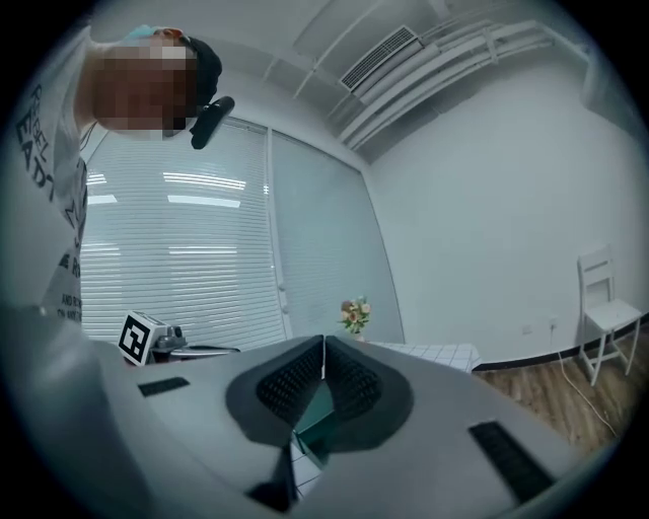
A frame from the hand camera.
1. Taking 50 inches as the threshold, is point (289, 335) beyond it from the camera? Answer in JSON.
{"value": false}
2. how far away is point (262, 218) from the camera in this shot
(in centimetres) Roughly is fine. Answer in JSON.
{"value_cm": 75}
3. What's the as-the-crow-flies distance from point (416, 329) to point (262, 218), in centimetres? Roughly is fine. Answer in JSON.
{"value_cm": 160}
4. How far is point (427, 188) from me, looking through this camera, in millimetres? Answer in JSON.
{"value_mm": 1309}
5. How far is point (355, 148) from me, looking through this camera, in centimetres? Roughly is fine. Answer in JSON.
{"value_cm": 167}
